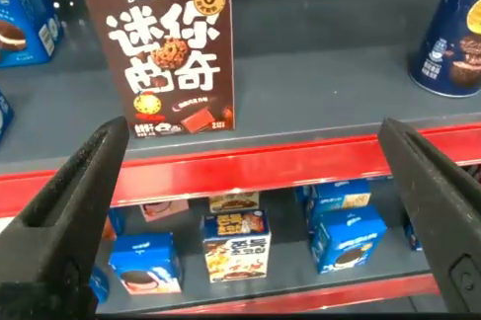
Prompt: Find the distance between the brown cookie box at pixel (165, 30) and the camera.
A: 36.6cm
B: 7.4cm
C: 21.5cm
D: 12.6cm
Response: C

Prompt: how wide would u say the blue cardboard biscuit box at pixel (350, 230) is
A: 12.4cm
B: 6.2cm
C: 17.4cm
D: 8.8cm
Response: A

